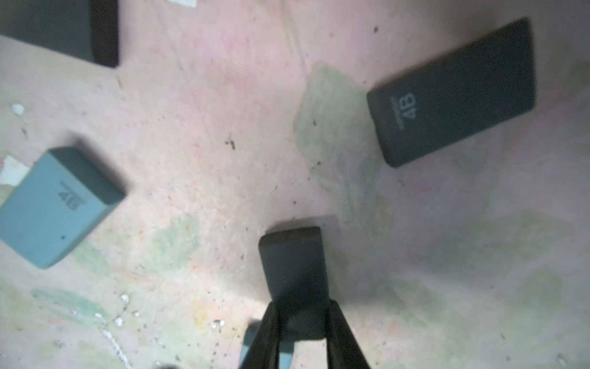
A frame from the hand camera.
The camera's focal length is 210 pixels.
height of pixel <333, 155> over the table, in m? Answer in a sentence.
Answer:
Measured up from the table, pixel <333, 155> is at 0.000 m.
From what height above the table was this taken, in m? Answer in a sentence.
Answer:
The lens's height over the table is 0.078 m.
